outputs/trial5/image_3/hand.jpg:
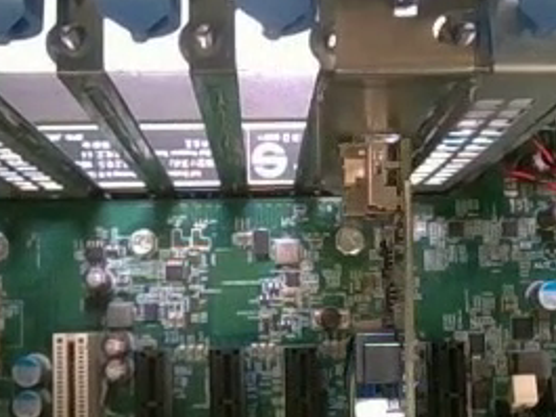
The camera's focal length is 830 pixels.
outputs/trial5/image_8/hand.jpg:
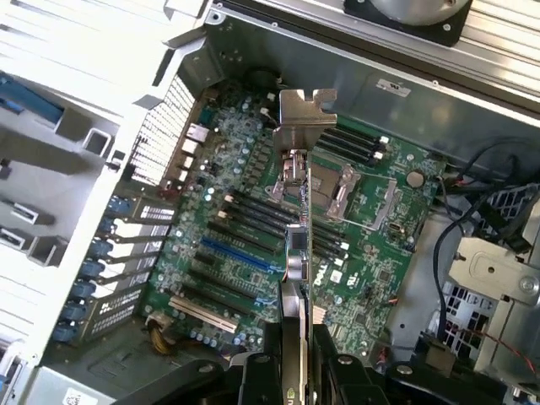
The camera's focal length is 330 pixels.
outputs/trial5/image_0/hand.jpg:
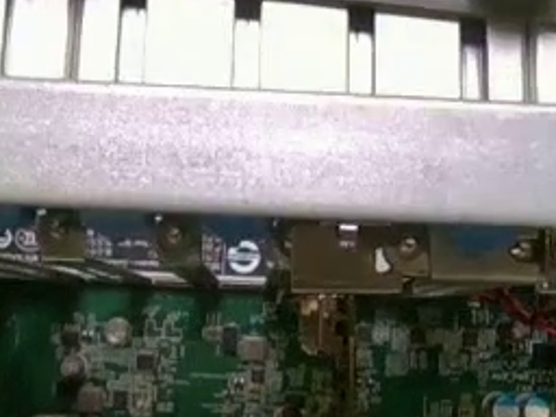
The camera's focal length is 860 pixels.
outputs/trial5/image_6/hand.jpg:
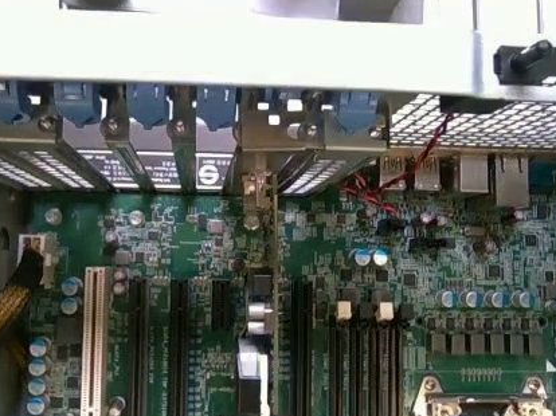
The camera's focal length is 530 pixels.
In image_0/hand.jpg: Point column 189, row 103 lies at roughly 11.0 cm from the camera.
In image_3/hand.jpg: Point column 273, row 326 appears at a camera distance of 23.2 cm.
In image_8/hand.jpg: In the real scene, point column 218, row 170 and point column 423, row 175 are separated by 24.7 cm, point to point.
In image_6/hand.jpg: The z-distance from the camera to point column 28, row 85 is 14.8 cm.
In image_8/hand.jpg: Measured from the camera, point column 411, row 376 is 9.6 cm away.
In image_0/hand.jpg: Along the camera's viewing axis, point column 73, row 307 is 25.7 cm out.
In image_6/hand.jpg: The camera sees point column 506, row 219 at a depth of 28.9 cm.
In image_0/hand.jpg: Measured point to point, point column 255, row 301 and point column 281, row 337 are 1.3 cm apart.
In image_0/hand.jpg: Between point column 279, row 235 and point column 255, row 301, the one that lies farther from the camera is point column 255, row 301.
